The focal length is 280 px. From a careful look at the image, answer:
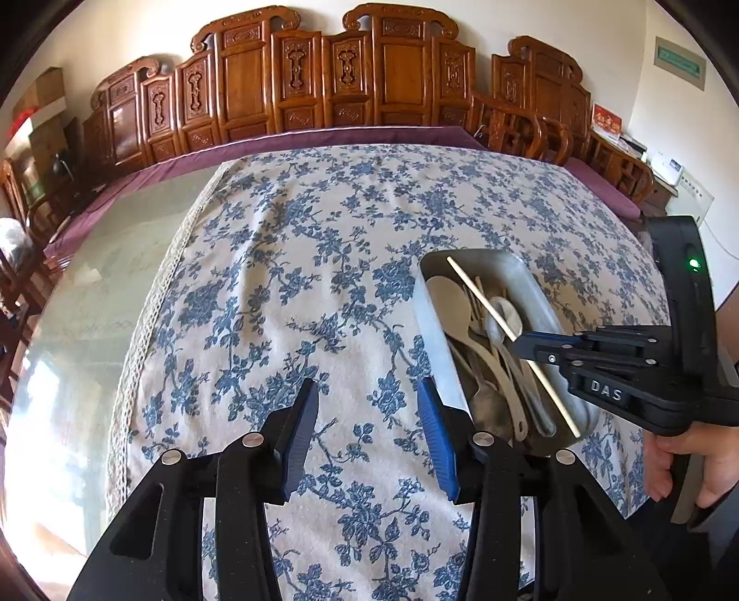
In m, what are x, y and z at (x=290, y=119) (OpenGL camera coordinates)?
(-0.352, 0.867, -1.016)

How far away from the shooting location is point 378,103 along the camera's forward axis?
3.316 ft

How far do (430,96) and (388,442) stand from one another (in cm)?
137.4

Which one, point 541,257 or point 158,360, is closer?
point 158,360

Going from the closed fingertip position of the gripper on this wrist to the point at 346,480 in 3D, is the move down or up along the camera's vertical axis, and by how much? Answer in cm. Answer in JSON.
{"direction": "down", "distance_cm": 9.4}

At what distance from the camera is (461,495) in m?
0.067

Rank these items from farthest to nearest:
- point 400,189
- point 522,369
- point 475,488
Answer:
point 400,189
point 522,369
point 475,488

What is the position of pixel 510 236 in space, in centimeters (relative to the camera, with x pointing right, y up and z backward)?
(21.9, 12.2, -39.2)

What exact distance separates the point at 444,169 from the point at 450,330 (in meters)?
0.424

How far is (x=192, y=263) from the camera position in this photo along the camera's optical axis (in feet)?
1.106

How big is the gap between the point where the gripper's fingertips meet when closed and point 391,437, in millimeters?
109

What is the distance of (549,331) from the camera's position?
9.34 inches

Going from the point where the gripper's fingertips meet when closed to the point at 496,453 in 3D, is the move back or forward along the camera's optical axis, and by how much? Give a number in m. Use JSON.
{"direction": "back", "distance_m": 0.057}

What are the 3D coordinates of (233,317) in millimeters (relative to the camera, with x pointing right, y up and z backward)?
(-145, -3, -280)

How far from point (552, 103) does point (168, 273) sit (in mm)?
1799

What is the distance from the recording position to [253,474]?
67 millimetres

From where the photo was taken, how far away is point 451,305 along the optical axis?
0.269 meters

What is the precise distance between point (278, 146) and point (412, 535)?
116.3cm

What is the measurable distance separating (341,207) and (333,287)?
170 millimetres

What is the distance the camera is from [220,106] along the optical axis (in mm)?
902

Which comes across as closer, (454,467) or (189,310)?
(454,467)

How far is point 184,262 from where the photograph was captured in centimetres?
34.1

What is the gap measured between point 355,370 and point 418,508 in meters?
0.134

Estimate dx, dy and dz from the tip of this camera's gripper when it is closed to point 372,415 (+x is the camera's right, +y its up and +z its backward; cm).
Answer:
(0.3, -5.0, -9.9)

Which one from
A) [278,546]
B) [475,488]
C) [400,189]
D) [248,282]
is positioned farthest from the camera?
[400,189]

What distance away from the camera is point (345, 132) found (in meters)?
0.988

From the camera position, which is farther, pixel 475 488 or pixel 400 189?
pixel 400 189
